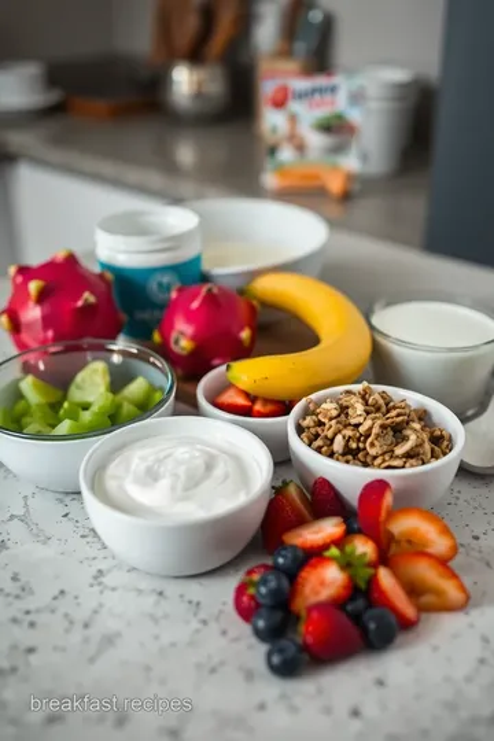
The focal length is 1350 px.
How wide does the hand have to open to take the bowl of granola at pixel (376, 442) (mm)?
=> 105 millimetres
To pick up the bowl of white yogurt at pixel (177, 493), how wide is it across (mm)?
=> 108 millimetres
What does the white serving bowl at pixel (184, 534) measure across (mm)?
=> 102 millimetres
